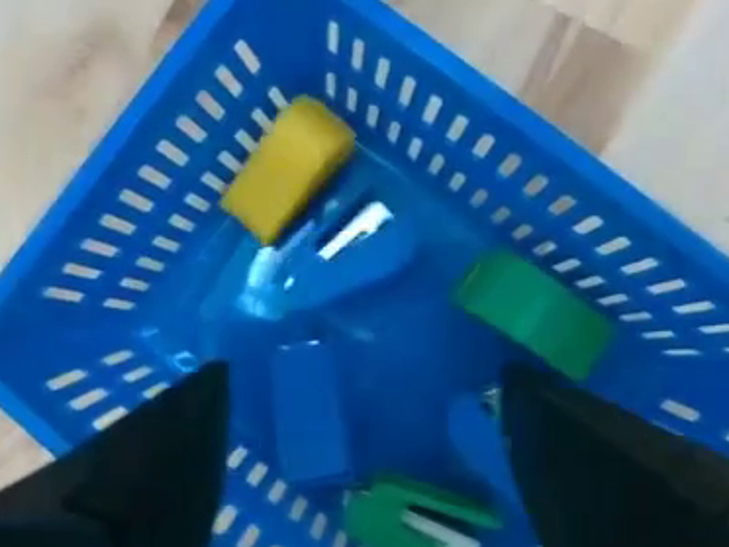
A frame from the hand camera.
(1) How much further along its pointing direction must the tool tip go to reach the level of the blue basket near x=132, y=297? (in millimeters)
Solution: I'd say 64 mm.
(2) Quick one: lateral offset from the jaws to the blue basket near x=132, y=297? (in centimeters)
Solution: I'd say 5.9 cm to the left.
